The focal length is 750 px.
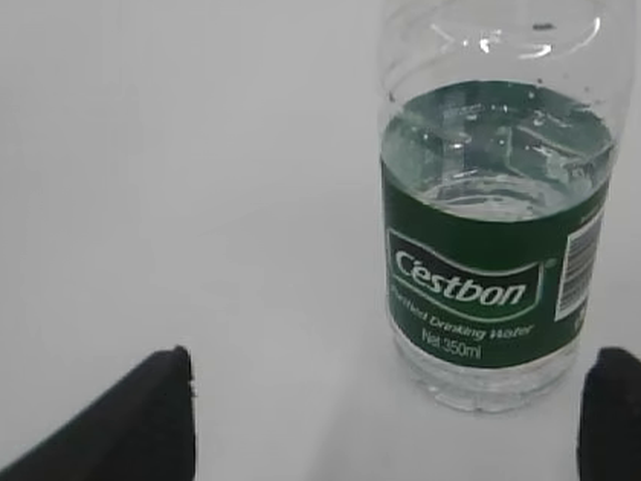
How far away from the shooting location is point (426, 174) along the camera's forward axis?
17.2 cm

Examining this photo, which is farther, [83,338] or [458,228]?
[83,338]

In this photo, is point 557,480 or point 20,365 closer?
point 557,480

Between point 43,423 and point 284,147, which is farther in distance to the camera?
point 284,147

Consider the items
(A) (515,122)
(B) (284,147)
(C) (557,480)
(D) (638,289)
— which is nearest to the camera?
(A) (515,122)

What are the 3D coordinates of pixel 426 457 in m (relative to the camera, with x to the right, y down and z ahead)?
(0.030, 0.061, 0.212)

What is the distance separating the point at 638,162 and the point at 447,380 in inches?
5.91

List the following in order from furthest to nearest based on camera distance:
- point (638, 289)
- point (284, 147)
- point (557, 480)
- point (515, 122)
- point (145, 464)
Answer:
1. point (284, 147)
2. point (638, 289)
3. point (557, 480)
4. point (515, 122)
5. point (145, 464)

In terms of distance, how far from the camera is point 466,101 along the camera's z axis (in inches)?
6.54

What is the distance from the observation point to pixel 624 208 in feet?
0.920

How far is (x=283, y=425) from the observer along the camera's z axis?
22.6cm

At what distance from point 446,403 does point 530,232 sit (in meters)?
0.077

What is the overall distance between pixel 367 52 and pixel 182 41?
0.337 ft

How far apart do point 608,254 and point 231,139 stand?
0.561 ft

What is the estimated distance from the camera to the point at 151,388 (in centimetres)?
10.4

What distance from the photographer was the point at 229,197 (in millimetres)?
310

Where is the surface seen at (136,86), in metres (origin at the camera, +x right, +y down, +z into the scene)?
(-0.091, -0.077, 0.384)

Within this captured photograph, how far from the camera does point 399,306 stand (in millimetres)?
207

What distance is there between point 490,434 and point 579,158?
0.292 feet

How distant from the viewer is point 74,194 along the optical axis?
32.0 centimetres

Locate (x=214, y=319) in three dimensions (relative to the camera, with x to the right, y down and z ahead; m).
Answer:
(-0.036, 0.027, 0.260)

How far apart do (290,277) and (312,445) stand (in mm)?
70

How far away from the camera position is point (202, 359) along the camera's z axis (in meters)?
0.248
